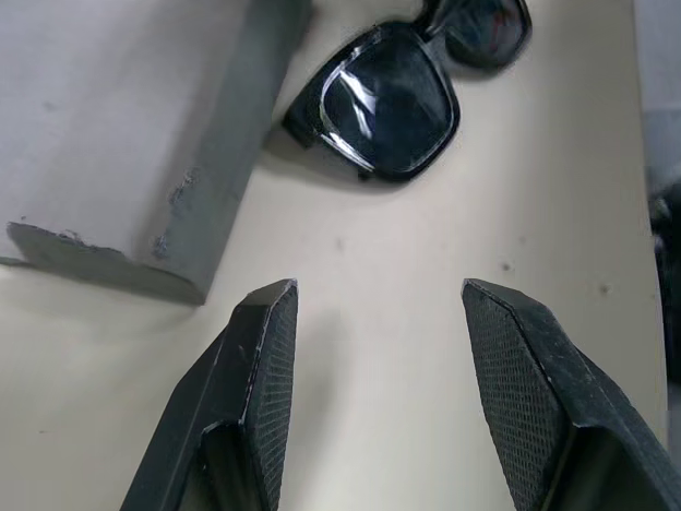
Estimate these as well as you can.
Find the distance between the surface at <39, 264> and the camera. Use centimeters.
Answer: Roughly 13.4 cm.
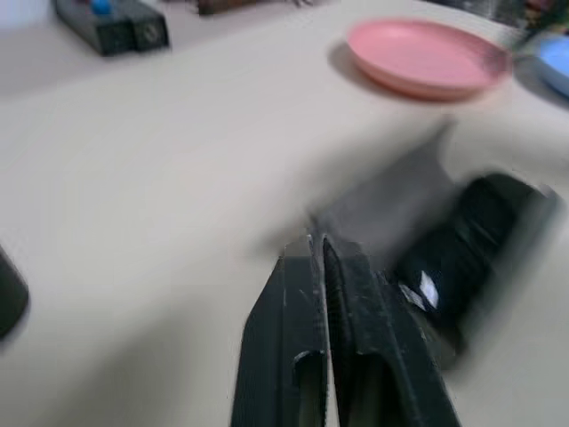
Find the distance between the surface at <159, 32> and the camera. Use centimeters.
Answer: Roughly 41.8 cm.
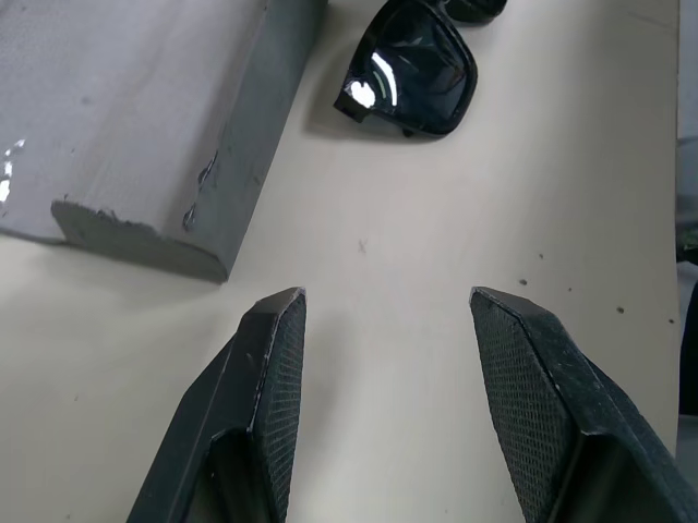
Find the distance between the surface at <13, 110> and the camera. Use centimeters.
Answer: Roughly 17.5 cm.
